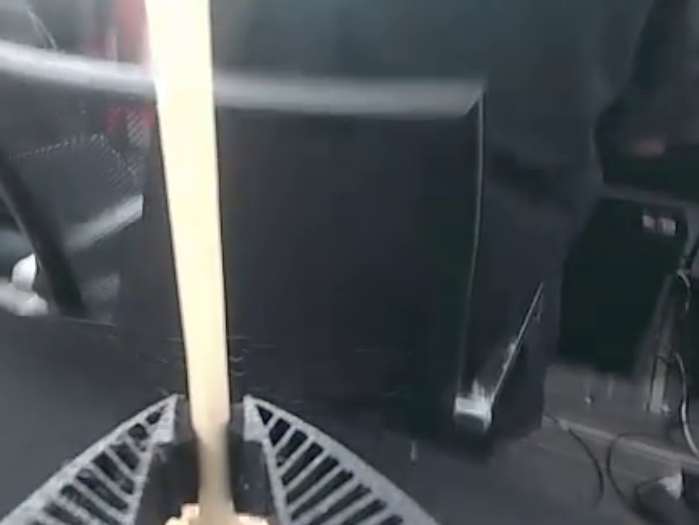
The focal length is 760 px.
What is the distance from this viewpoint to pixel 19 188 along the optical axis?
55.1 centimetres

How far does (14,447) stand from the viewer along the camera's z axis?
394mm

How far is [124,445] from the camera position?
11.3 cm

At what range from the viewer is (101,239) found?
63.8 cm

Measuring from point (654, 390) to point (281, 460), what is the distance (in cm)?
197.1

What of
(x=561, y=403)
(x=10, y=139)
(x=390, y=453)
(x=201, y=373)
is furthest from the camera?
(x=561, y=403)

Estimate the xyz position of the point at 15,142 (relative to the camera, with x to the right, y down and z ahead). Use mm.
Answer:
(-241, -87, 533)

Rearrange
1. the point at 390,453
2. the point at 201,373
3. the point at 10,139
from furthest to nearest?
the point at 10,139 > the point at 390,453 > the point at 201,373

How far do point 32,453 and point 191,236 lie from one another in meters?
0.331

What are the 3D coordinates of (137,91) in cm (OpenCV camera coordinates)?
(-12.2, -9.9, 43.3)

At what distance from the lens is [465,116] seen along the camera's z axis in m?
0.462

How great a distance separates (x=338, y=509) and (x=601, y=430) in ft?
5.903

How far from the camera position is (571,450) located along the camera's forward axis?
1.709 m

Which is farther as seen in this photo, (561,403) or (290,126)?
(561,403)

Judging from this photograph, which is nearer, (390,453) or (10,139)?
(390,453)

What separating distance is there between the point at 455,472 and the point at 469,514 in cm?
2.8

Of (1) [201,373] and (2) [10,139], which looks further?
(2) [10,139]

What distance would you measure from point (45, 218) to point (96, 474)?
0.516m

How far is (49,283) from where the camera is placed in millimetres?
604

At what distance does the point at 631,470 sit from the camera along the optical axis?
168.0cm

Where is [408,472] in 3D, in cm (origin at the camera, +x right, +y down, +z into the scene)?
(3.2, 11.3, 41.1)

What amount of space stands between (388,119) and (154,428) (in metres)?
0.367

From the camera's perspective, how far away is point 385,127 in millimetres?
465
